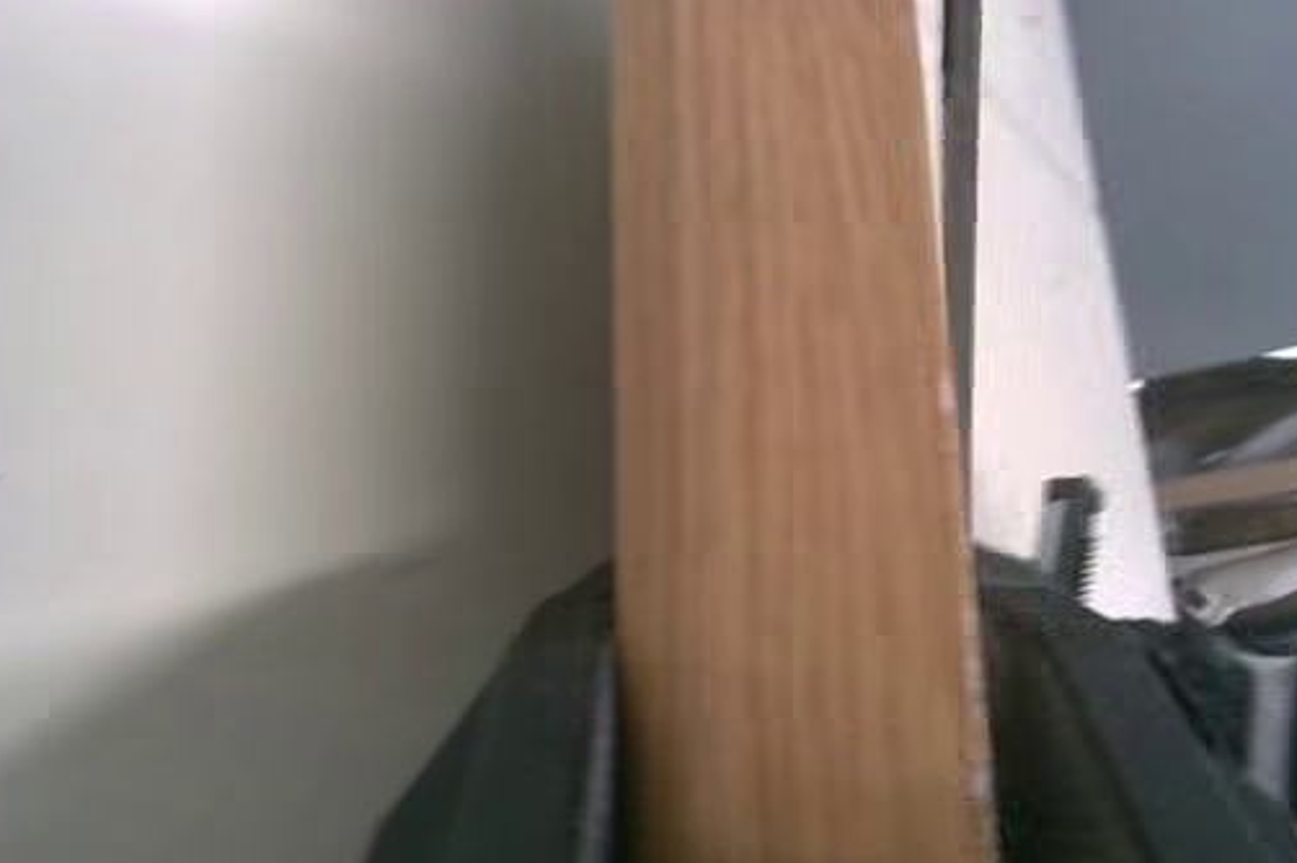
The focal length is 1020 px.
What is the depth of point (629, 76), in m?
0.085
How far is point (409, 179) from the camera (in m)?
0.117
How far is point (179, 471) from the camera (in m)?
0.088
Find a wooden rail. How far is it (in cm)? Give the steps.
Position in the image: (786, 538)
Edges: (617, 517), (960, 506)
Size in the image = √((960 − 617)² + (517 − 506)²) = 343 px
True size ≈ 2.4 cm
Distance = focal length × true size ÷ size in the image = 1020 × 2.4 ÷ 343 = 7.1 cm
